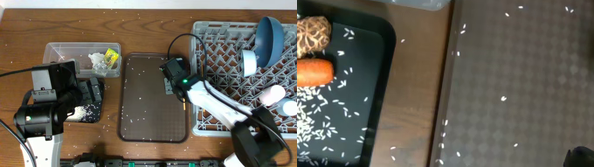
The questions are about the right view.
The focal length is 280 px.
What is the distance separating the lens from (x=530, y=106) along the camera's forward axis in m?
0.39

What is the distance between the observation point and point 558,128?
0.40m

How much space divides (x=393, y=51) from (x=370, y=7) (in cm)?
6.7

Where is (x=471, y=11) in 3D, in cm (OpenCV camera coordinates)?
(3.4, -9.6, 37.5)

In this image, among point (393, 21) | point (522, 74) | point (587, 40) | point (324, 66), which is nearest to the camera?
point (324, 66)

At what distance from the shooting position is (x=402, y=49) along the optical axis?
13.79 inches

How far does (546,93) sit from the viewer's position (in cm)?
39.9

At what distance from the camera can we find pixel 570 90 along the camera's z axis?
40.9 centimetres

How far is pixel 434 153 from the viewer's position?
1.162ft

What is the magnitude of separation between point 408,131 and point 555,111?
0.20 m

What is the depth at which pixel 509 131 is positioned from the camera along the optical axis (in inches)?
15.02

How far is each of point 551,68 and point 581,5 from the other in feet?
0.36

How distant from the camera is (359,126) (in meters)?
0.33

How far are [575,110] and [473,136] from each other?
0.16 m

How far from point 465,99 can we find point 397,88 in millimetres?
87

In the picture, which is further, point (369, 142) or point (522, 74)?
point (522, 74)

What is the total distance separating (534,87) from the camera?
1.294ft

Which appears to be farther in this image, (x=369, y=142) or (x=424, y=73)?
(x=424, y=73)

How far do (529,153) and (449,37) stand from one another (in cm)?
18.7

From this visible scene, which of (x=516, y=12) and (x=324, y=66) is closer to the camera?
(x=324, y=66)

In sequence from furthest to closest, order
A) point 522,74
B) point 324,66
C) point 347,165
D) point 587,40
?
point 587,40 > point 522,74 > point 347,165 > point 324,66

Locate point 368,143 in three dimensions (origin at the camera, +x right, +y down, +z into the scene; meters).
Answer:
(-0.089, 0.069, 0.327)

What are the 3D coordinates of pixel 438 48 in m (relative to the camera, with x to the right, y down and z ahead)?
(-0.010, -0.045, 0.362)
